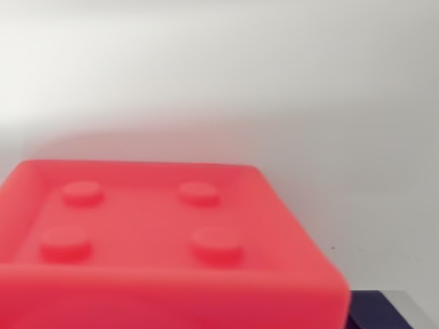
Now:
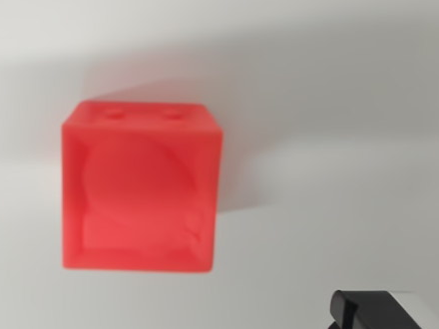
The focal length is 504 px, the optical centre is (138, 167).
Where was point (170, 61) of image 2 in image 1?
[193, 85]
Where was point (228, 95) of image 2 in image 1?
[305, 148]
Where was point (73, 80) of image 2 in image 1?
[6, 122]
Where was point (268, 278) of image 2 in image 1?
out of view
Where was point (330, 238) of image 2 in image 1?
out of view
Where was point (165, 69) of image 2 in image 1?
[183, 100]
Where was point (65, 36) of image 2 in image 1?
out of view
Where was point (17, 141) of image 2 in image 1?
out of view
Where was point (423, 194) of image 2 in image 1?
out of view
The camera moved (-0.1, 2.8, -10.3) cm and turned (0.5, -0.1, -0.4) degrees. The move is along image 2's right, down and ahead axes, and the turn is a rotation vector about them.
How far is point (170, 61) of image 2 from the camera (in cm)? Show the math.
In image 1: (193, 85)
Lens distortion: small
With the camera's turn undone = (193, 85) rotated by (-0.5, 0.1, 0.4) degrees = (194, 90)
Shift in y = 90 - 61 = 29 px
Pixels from centre = 90 - 167 = -77 px
Depth = (focal length * move down - pixels from centre * move ahead) / shift = (504 * 2.8 - (-77) * (-10.3)) / 29 = (1411.2 - 793.1) / 29 = 618.1 / 29 = 21.3 cm
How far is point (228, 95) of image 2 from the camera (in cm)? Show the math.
In image 1: (305, 148)
Lens distortion: small
With the camera's turn undone = (305, 148) rotated by (-0.5, 0.1, 0.4) degrees = (306, 154)
Shift in x = 306 - 228 = 78 px
Pixels from centre = 306 - 138 = 168 px
Depth = (focal length * move right - pixels from centre * move ahead) / shift = (504 * (-0.1) - 168 * (-10.3)) / 78 = (-50.4 - (-1730.4)) / 78 = 1680 / 78 = 21.5 cm
